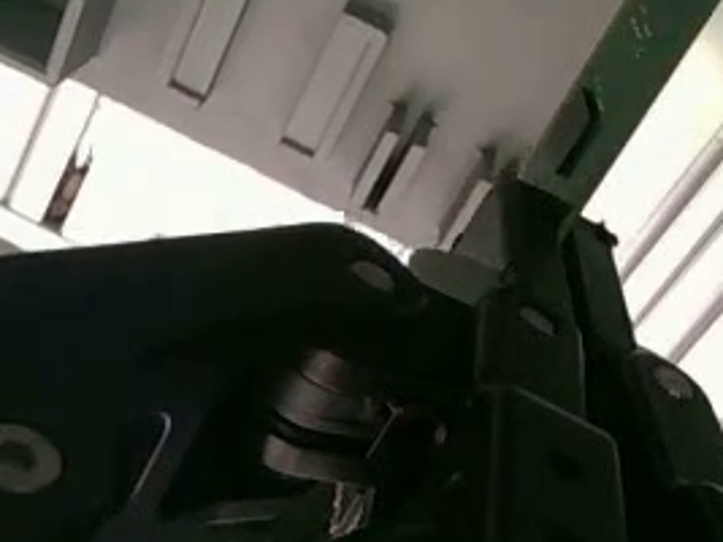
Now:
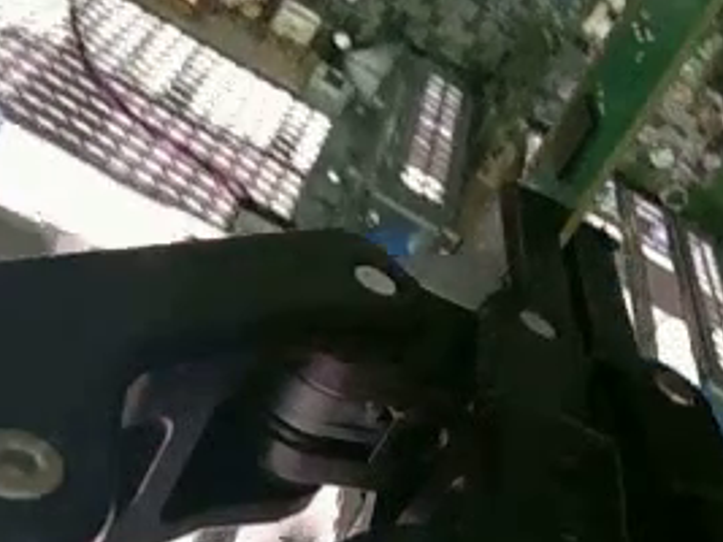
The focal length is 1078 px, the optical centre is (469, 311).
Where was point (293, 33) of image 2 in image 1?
out of view
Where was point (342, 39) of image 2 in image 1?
out of view
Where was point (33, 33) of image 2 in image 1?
out of view
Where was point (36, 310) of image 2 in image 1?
on the gripper
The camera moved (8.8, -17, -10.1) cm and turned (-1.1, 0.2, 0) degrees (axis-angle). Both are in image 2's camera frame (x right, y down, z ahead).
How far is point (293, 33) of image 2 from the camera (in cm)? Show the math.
Same point in image 1: out of view, so can't triangulate
Depth ≈ 33.5 cm
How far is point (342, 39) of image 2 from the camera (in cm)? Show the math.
Same point in image 1: out of view, so can't triangulate
Depth ≈ 34.0 cm
